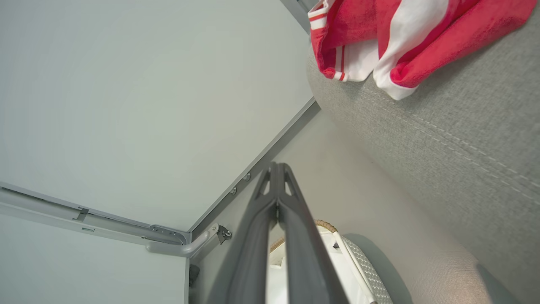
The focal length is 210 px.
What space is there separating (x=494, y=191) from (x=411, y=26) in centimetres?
12.6

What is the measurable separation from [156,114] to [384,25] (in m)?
0.623

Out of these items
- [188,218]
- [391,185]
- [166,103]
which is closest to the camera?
[391,185]

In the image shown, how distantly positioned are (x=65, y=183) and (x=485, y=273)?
1079 millimetres

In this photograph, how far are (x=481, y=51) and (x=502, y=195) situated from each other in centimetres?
9.8

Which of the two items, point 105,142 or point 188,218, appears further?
point 188,218

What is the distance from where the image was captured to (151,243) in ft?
2.468

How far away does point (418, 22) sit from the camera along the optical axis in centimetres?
14.3

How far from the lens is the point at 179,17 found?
0.499 m

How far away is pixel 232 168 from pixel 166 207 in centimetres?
31.9

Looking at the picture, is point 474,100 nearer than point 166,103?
Yes

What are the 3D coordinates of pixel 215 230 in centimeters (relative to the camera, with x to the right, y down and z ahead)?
(-20.8, 30.6, 79.3)

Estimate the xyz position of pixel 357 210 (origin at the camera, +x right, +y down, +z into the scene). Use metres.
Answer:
(0.214, 0.144, 0.502)

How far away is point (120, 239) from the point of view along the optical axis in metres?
0.704

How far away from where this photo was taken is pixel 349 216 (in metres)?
0.508

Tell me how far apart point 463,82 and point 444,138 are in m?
0.042

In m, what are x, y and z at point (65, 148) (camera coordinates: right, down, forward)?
(-0.611, -0.008, 0.595)

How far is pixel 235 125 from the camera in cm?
69.9

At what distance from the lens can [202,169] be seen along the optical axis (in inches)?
30.19

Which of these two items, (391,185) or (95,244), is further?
(95,244)

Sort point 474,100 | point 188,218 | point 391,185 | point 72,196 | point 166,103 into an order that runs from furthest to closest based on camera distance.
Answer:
point 188,218
point 72,196
point 166,103
point 391,185
point 474,100

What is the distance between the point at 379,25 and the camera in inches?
6.64

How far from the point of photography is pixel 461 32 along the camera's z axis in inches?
5.26
